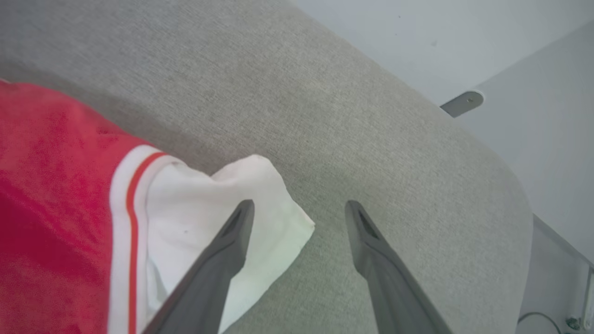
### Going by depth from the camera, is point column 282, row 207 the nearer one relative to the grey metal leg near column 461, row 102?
Yes.

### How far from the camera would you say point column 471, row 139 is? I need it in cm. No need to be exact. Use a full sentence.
In camera coordinates, point column 471, row 139 has a depth of 26 centimetres.

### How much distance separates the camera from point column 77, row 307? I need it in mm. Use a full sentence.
Point column 77, row 307 is at a depth of 119 millimetres.

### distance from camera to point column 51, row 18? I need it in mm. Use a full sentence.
Relative to the camera, point column 51, row 18 sits at a depth of 151 millimetres.

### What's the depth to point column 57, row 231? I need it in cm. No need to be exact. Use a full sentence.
Point column 57, row 231 sits 12 centimetres from the camera.

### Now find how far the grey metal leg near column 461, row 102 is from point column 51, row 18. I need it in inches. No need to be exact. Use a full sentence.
The straight-line distance between point column 51, row 18 and the grey metal leg near column 461, row 102 is 21 inches.

